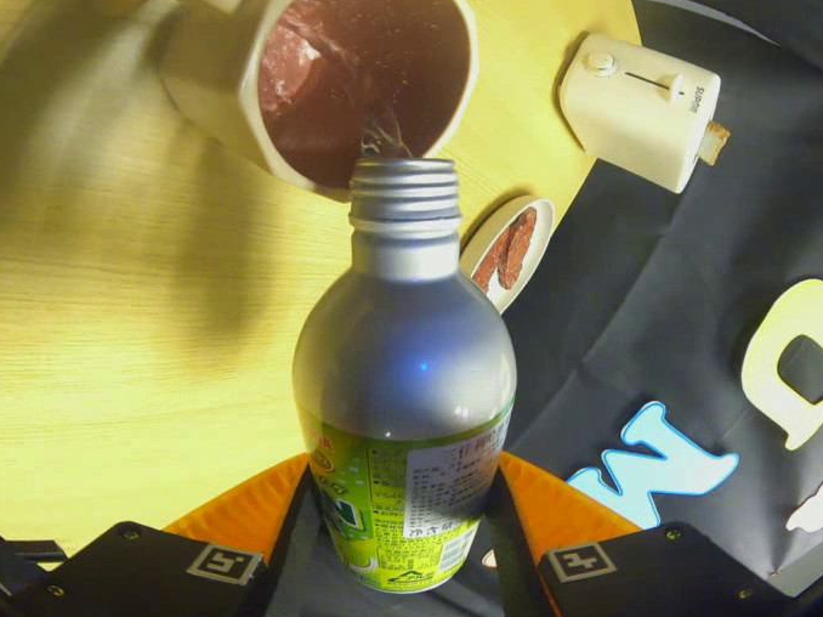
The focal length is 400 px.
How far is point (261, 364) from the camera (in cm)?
32.0
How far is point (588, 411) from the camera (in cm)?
66.1
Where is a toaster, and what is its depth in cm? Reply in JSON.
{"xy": [639, 109], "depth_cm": 29.2}
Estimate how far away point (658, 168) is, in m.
0.367
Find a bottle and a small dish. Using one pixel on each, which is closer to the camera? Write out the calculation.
Bottle: at (403, 380), depth ≈ 8.5 cm
Small dish: at (509, 250), depth ≈ 48.0 cm
Compare the depths: 8.5 < 48.0
Closer: bottle
